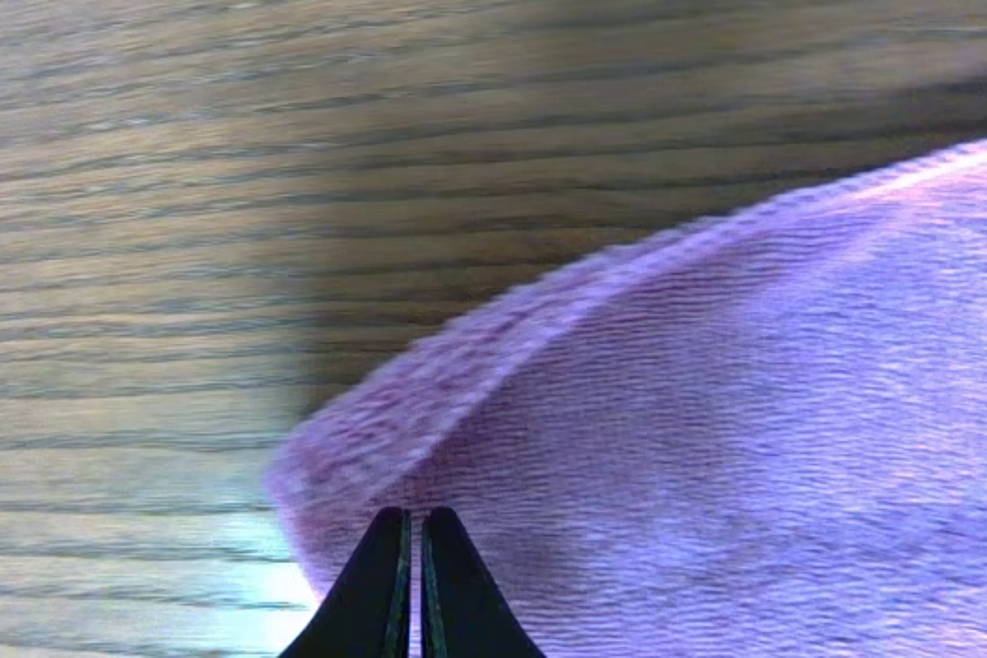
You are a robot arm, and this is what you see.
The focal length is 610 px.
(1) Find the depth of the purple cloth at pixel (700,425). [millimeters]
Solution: ~87 millimeters
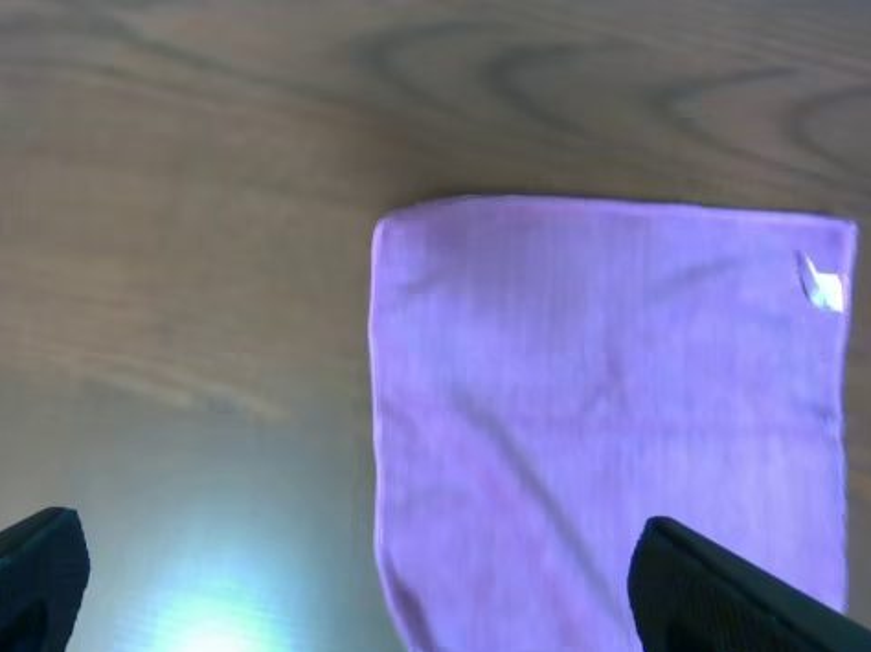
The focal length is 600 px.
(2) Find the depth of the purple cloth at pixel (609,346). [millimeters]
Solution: ~372 millimeters
